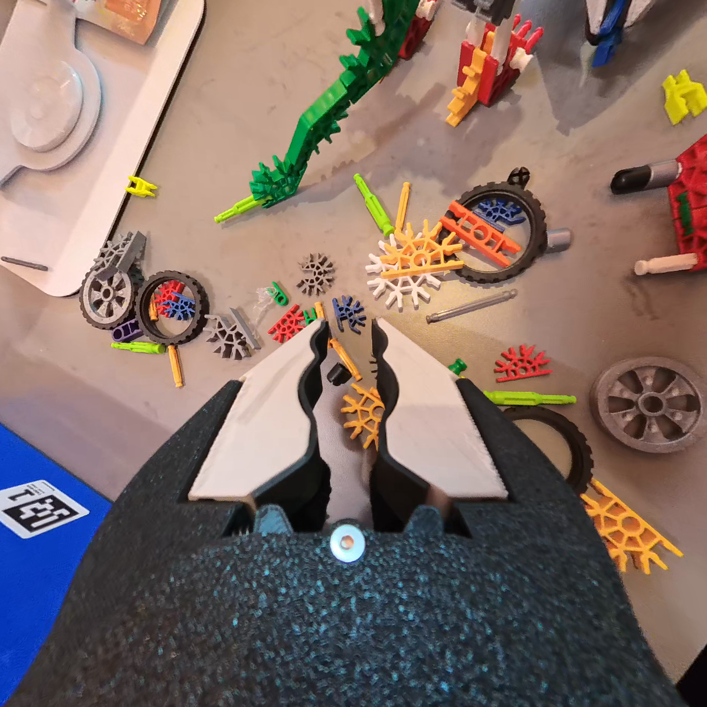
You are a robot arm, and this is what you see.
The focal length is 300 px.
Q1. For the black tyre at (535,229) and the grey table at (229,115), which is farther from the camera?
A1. grey table

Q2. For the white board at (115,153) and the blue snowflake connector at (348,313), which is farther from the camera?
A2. white board

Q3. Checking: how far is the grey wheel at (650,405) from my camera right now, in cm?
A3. 12.3

